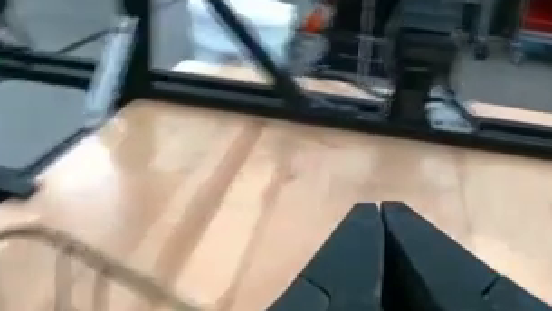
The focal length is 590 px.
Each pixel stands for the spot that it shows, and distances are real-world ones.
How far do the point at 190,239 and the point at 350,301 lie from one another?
0.45 metres

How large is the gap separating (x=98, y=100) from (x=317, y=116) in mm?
266

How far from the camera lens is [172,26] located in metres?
3.87

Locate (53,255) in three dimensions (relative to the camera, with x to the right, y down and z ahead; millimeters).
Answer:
(-173, 78, 476)

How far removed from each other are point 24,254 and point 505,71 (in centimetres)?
397.7

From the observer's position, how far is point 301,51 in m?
3.07

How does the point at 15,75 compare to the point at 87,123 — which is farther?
the point at 15,75

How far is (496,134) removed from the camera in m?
0.73

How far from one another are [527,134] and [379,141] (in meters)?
0.20

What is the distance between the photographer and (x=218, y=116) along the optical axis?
751 mm

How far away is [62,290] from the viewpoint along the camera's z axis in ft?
1.44

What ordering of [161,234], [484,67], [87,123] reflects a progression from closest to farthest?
[161,234]
[87,123]
[484,67]

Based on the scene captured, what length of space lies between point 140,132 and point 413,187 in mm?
316

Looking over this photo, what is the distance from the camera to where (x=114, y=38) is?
0.73m

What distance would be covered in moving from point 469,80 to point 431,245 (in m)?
3.88

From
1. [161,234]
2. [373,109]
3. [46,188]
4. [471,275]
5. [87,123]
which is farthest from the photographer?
[373,109]

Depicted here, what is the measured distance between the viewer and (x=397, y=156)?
68.5 cm

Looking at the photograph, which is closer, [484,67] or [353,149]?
[353,149]

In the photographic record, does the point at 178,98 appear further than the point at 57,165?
Yes

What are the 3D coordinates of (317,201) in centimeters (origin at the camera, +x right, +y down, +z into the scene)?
(4.2, 4.5, 57.7)

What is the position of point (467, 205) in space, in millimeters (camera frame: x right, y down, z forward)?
(198, 51, 594)

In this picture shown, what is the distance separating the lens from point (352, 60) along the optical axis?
3.66 m

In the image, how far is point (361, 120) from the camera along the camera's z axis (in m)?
0.74
